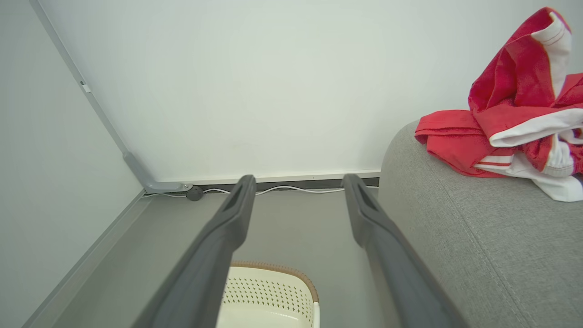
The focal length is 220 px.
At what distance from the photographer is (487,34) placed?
18.04 inches

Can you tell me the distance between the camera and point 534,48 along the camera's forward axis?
0.190m

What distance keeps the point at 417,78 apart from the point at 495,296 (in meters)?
0.486

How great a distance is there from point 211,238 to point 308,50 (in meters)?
0.538

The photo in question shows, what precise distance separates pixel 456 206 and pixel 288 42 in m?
0.468

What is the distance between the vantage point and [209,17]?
509mm

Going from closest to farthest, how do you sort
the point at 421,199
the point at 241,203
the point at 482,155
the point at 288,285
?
1. the point at 241,203
2. the point at 482,155
3. the point at 421,199
4. the point at 288,285

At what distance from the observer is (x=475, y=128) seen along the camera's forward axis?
0.266 m

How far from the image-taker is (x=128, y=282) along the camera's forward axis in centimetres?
57.3

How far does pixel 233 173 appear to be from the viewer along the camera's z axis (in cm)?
76.8

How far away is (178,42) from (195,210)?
0.509m

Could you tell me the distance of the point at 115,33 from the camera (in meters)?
0.547

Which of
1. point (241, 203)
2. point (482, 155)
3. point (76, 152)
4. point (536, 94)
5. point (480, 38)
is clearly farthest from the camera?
point (76, 152)

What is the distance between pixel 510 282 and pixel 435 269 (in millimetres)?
80

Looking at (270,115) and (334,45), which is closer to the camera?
(334,45)

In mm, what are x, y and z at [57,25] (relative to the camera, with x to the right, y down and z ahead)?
(-611, -358, 544)

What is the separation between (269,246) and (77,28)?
757 millimetres

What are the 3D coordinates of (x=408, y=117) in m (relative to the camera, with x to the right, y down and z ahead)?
(0.308, -0.119, 0.587)

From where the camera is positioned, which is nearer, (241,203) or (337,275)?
(241,203)

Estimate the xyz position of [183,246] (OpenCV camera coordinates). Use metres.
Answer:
(-0.311, 0.241, 0.640)

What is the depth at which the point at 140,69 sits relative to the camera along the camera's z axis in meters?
0.595

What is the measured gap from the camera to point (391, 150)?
0.442 meters

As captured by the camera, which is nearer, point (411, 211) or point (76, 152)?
point (411, 211)
